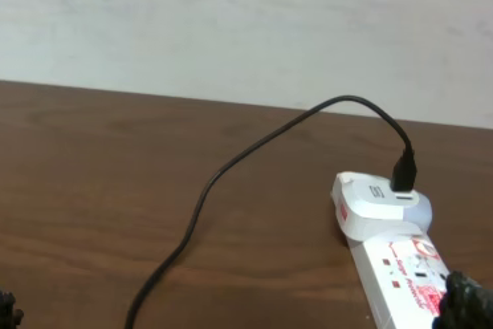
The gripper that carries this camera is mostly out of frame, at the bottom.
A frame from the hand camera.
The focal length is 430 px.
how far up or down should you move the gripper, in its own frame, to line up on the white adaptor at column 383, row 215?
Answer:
0.101 meters down
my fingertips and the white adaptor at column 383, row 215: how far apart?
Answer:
0.269 meters
